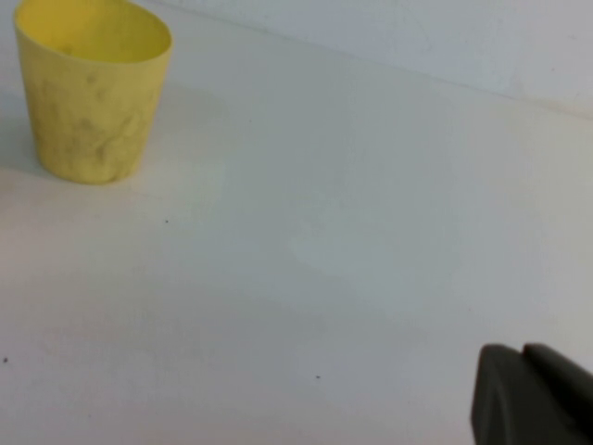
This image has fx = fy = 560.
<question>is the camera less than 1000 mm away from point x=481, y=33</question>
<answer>Yes</answer>
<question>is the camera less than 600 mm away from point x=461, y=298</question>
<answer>Yes</answer>
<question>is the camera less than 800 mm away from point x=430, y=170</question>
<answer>Yes</answer>
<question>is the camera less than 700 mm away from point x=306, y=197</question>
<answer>Yes</answer>
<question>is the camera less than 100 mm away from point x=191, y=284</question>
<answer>No</answer>
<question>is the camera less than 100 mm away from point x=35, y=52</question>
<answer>No</answer>
